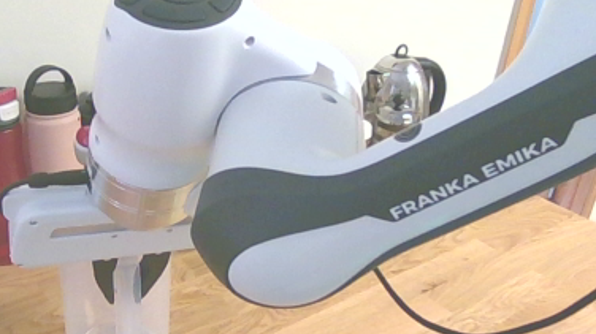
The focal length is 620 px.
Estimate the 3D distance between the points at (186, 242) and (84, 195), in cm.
10.5
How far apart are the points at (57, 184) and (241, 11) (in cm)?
18.9
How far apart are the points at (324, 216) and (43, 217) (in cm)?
23.2
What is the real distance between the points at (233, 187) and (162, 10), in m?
0.10
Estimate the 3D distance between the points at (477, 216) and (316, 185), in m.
0.08
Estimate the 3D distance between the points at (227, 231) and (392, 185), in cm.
8.7
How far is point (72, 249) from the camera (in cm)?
48.6
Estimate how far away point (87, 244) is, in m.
0.49
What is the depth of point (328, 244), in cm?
31.3
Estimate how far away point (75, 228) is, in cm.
47.1
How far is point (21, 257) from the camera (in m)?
0.48
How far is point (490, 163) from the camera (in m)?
0.29
